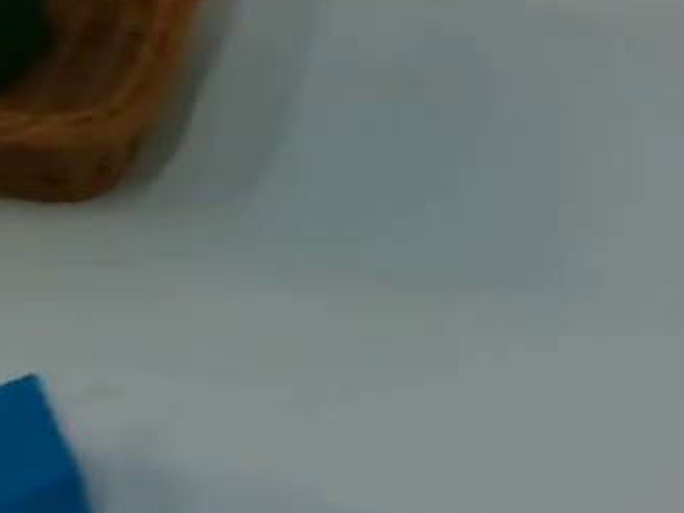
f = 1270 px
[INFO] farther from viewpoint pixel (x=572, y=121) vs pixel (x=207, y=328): pixel (x=572, y=121)
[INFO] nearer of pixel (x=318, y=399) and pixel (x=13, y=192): pixel (x=318, y=399)
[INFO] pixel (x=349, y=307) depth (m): 0.532
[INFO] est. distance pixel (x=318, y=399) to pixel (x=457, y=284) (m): 0.085
